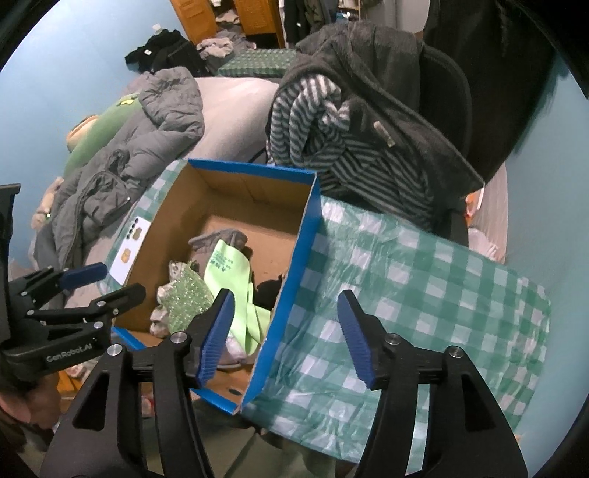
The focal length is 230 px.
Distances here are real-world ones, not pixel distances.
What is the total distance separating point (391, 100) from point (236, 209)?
1.236ft

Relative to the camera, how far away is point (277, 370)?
0.971ft

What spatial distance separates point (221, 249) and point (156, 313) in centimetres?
15.5

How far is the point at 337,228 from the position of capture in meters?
0.365

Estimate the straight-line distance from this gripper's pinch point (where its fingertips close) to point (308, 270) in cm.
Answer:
22.2

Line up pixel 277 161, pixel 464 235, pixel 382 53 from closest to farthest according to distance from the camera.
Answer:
pixel 382 53 → pixel 464 235 → pixel 277 161

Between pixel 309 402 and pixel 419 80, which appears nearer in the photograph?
pixel 309 402

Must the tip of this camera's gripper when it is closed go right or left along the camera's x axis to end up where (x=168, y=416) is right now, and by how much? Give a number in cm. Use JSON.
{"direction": "left", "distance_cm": 3.6}

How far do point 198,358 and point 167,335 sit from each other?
325mm

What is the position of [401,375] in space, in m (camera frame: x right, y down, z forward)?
(0.042, 0.049, 0.062)

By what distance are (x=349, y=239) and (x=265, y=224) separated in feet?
0.472

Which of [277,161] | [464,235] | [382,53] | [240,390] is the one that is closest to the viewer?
[240,390]

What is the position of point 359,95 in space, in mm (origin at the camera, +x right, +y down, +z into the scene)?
(154, -297, 386)

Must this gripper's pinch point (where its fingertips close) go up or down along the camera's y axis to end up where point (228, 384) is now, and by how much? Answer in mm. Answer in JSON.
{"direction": "down", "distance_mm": 168}

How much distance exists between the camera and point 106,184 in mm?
774

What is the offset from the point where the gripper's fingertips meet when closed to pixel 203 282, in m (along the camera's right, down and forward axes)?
(-0.105, 0.021, 0.144)

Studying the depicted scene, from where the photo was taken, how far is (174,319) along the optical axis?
11.14 inches

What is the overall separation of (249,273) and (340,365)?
0.638 ft

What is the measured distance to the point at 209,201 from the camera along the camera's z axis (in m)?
0.429

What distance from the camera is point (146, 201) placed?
48.0 cm

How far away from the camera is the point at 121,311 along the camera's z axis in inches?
5.04

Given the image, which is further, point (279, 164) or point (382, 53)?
point (279, 164)

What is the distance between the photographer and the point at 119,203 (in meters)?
0.792

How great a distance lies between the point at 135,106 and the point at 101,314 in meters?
1.443

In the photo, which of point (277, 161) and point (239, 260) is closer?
point (239, 260)

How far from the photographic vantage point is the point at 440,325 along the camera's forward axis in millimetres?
271

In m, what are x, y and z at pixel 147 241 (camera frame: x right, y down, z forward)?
(-0.212, 0.006, 0.306)
